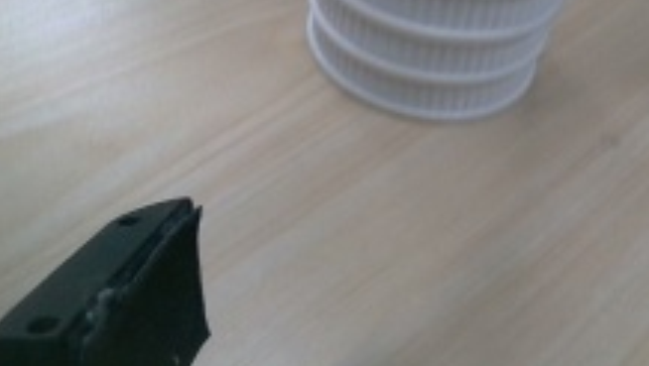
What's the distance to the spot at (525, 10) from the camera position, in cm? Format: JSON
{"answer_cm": 17.0}
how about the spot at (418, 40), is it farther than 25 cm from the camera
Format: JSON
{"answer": false}
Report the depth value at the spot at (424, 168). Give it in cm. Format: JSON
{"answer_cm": 18.4}
